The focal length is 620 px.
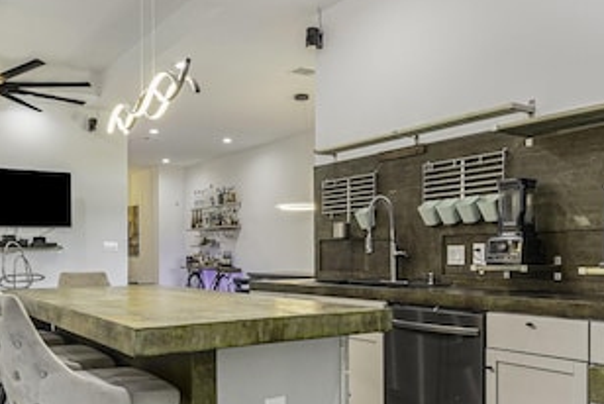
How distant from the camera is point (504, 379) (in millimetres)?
2901

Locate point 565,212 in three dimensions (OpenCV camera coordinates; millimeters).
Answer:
(1316, 61, 3300)

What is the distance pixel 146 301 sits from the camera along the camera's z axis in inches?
96.8

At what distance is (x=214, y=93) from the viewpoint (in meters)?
7.12

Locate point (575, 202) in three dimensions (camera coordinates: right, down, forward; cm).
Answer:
(135, 1, 326)

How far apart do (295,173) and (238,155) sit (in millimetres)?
1771

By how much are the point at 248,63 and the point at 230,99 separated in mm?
1348

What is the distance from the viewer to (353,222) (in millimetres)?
4495

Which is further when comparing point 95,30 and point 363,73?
point 95,30

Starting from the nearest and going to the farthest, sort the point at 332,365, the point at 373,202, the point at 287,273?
1. the point at 332,365
2. the point at 373,202
3. the point at 287,273

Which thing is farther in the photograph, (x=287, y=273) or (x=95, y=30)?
(x=287, y=273)

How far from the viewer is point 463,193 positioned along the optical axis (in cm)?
376

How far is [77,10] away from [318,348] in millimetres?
4628

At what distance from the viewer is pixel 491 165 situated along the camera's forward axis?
12.0ft

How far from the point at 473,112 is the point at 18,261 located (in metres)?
5.69

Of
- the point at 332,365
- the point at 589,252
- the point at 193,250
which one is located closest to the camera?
the point at 332,365

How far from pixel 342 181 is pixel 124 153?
4.41 meters

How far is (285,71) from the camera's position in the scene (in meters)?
6.40

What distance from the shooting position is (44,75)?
715 cm

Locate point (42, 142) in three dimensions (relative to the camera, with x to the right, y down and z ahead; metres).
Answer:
(-3.19, -0.73, 7.42)

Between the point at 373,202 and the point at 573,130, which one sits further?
the point at 373,202

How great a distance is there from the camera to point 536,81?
136 inches

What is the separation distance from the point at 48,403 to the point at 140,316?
0.35m
